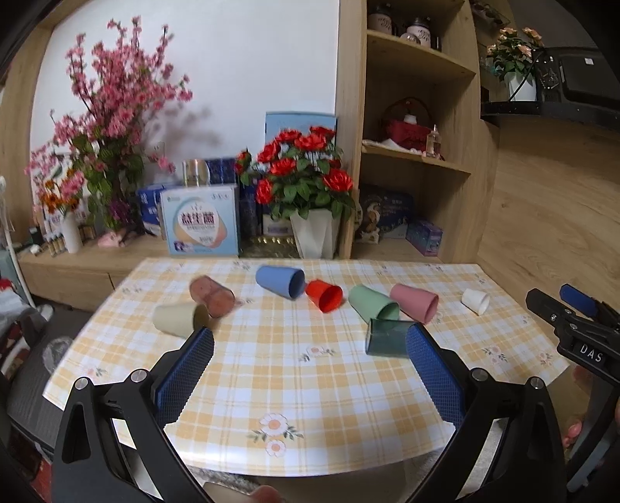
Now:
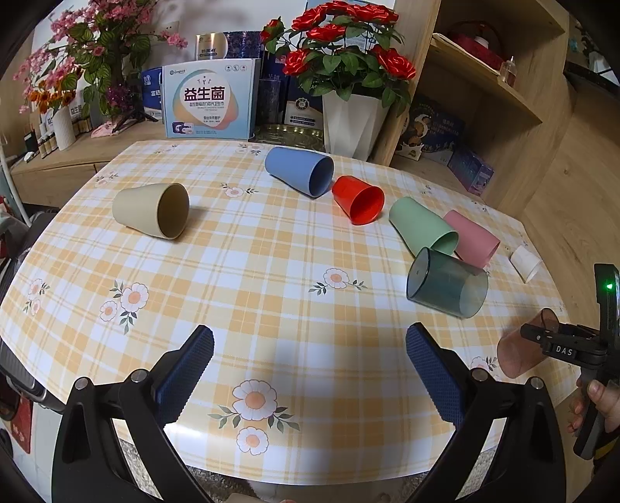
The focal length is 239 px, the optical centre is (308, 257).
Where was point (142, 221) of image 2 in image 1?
[180, 329]
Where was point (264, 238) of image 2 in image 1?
[264, 332]
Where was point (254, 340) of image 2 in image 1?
[268, 392]
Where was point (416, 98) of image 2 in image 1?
[364, 192]
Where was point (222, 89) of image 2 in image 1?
[211, 215]
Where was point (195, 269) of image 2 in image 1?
[223, 355]
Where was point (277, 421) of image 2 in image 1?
[289, 435]
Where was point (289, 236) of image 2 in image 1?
[281, 329]
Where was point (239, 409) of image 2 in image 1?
[265, 430]
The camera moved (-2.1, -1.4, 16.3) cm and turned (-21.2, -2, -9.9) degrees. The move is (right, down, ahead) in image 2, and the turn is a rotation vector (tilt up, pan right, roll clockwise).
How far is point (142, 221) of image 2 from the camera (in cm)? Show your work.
Match in image 1: (180, 329)
Lens distortion: too large to triangulate
Depth by eye ≈ 23.6 cm
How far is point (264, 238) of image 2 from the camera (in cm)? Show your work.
Match in image 1: (264, 332)
Lens distortion: small
With the camera's turn undone = (264, 332) rotated by (21.2, 2, 9.9) degrees = (270, 234)
Disparity in x = 270 - 264 = 6 px, too small to triangulate
Depth by eye ≈ 30.6 cm
